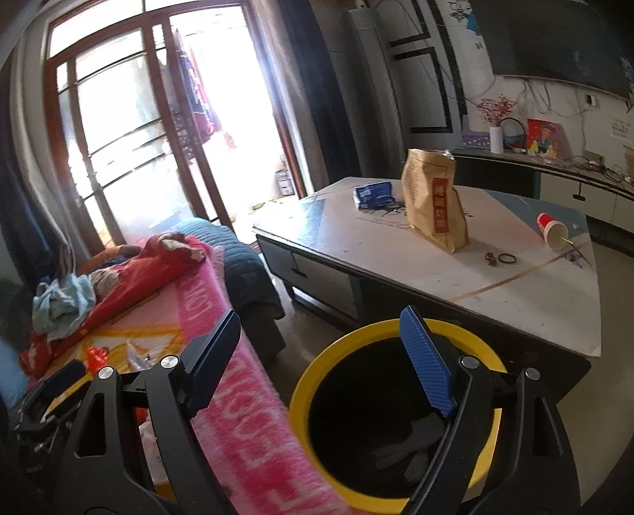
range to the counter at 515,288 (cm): 39.6
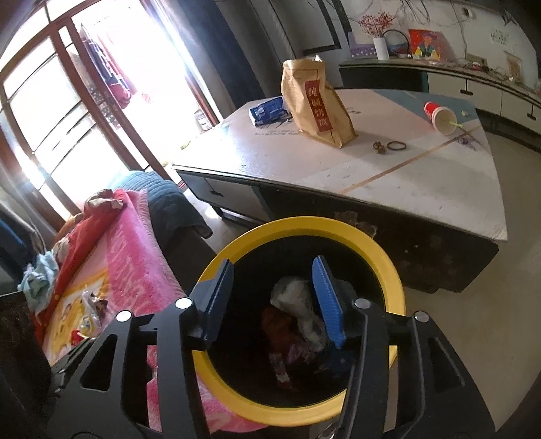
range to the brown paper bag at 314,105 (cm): 46.1
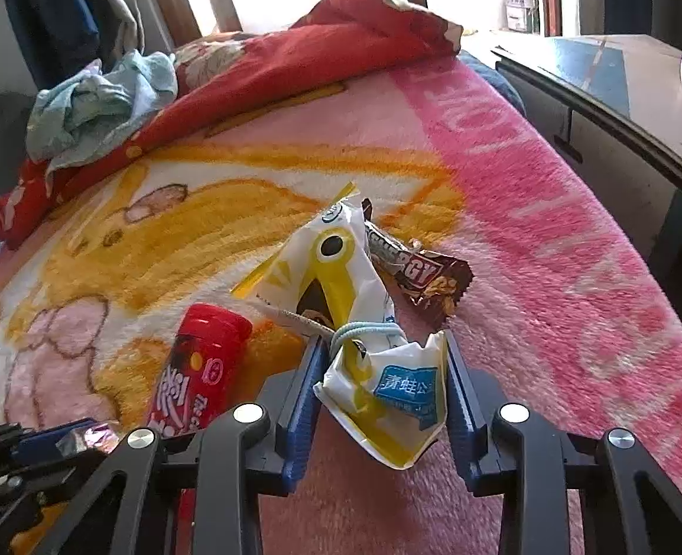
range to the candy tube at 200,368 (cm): 13.7
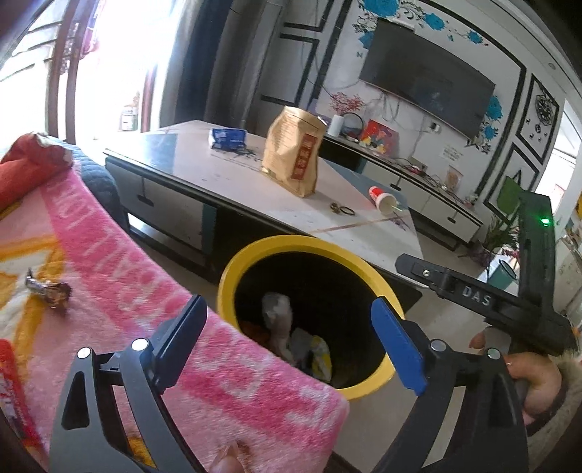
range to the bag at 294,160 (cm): 63.2
